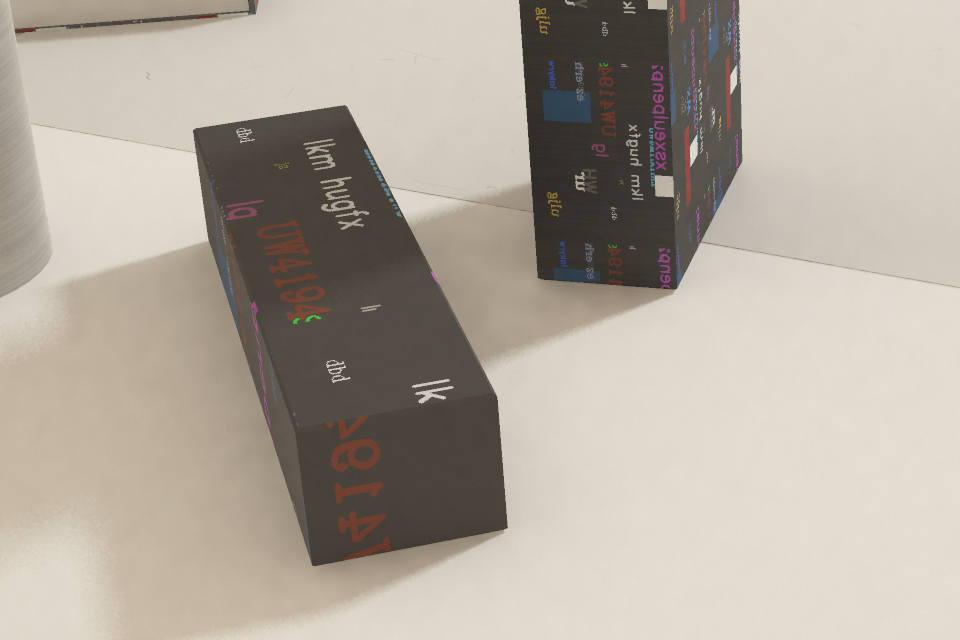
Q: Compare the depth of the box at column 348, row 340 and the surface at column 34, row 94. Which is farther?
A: the surface at column 34, row 94
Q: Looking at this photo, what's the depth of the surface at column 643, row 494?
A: 527 millimeters
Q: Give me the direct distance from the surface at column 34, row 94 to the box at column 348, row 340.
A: 299 millimeters
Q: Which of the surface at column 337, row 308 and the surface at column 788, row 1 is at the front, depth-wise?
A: the surface at column 337, row 308
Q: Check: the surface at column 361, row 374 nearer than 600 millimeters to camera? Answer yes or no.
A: yes
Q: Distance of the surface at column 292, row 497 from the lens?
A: 529 millimeters
